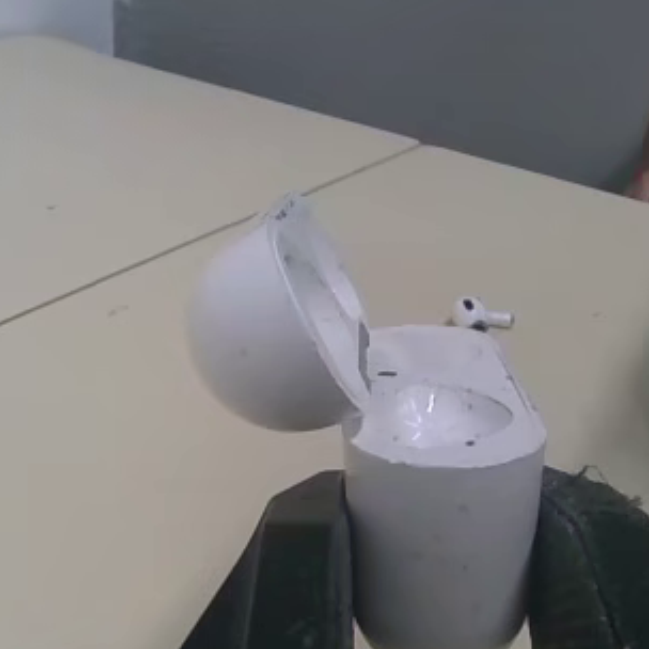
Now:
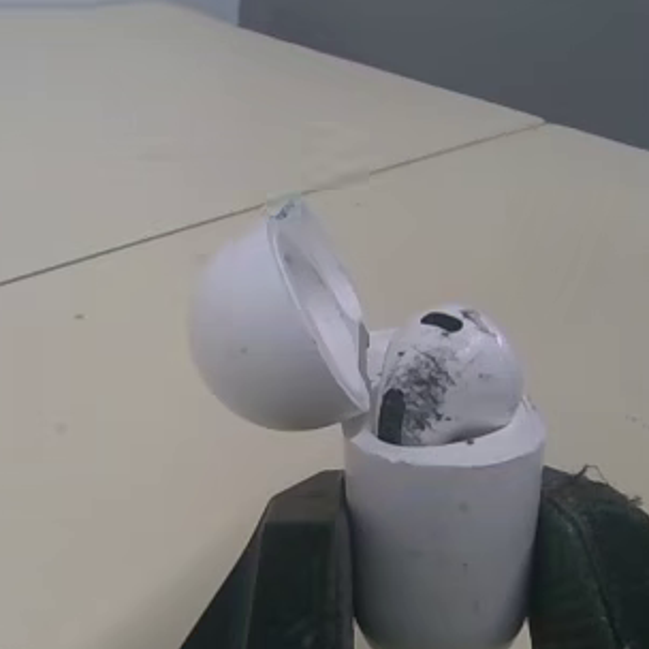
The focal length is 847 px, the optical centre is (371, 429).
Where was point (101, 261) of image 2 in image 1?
[22, 321]
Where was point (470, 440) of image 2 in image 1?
moved
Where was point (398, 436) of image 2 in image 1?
moved
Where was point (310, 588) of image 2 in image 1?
on the gripper
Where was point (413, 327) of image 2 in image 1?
moved
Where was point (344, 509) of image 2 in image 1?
on the gripper
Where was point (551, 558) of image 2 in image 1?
on the gripper
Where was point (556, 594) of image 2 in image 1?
on the gripper
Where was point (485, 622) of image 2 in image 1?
on the gripper
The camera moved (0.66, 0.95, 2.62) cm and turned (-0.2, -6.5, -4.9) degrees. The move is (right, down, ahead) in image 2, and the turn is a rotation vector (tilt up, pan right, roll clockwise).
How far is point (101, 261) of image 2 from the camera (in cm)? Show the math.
In image 1: (22, 321)
Lens distortion: small
With the camera's turn undone = (22, 321) rotated by (0.2, 6.5, 4.9) degrees = (140, 298)
Disparity in x = 140 − 101 = 39 px
Pixels from centre = 140 − 371 = -231 px
Depth = (focal length × move right − pixels from centre × move ahead) ÷ disparity = (847 × 0.66 − (-231) × 2.62) ÷ 39 = (559.02 − (-605.22)) ÷ 39 = 1164.24 ÷ 39 = 29.9 cm
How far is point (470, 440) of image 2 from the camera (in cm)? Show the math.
In image 1: it moved, so can't triangulate
Estimated depth ≈ 7.7 cm
